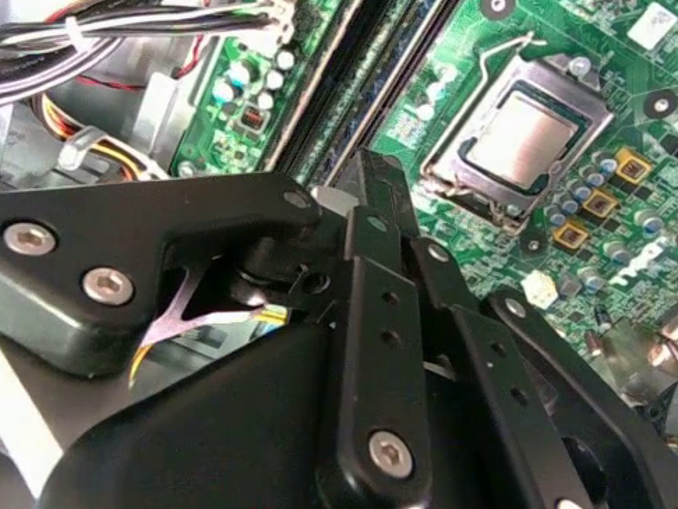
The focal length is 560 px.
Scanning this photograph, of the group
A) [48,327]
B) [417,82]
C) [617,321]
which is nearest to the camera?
[48,327]

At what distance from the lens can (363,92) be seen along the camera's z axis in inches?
8.08

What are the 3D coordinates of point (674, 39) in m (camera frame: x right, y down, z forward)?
(0.119, -0.076, 0.191)

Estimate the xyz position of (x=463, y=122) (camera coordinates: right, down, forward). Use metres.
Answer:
(0.048, -0.051, 0.212)

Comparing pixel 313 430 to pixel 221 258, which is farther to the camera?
pixel 221 258

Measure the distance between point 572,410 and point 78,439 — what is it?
87mm

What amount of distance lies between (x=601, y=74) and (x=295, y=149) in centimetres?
11.9

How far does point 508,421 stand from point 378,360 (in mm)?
21

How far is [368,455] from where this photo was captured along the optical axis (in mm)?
65

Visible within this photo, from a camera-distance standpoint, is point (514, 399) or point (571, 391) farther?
point (571, 391)

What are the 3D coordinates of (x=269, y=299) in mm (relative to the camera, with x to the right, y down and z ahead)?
(-14, 9, 113)

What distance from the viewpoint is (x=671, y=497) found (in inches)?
3.51

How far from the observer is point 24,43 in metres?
0.150

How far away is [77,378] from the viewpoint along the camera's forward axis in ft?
0.240

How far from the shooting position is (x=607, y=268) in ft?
0.825

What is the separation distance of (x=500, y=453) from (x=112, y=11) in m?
0.145

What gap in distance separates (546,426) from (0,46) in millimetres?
165

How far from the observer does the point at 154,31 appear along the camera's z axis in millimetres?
152

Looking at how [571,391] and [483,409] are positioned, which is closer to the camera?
[483,409]

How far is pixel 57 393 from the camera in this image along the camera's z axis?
70 millimetres

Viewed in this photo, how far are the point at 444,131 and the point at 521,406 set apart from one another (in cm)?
14.6

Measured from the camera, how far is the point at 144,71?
0.744 feet

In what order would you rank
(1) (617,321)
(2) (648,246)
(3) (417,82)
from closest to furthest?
(3) (417,82), (2) (648,246), (1) (617,321)
